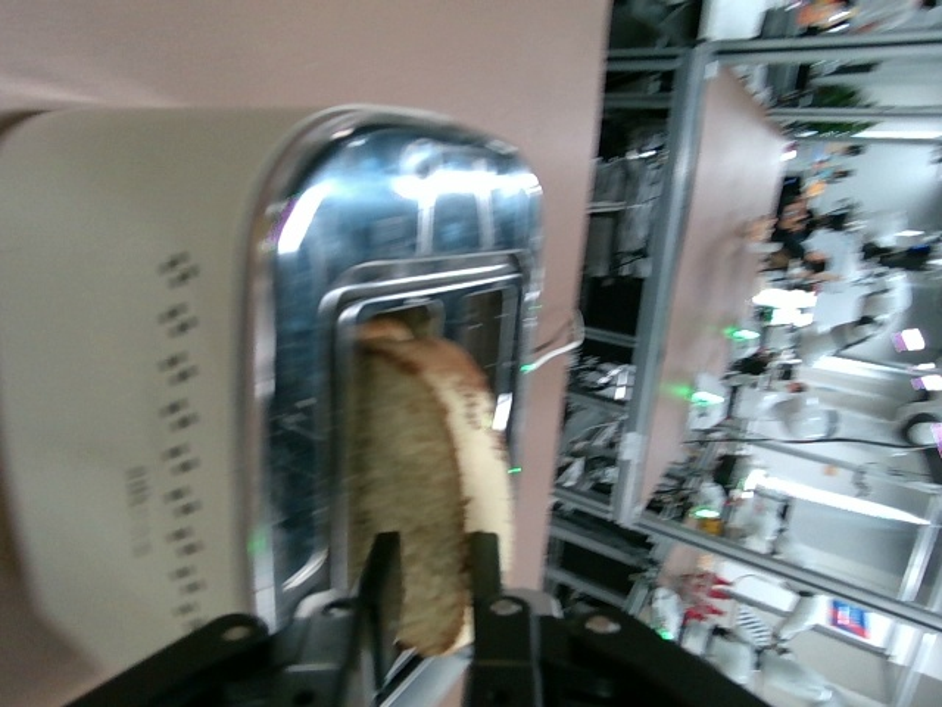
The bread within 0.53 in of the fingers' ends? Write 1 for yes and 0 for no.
0
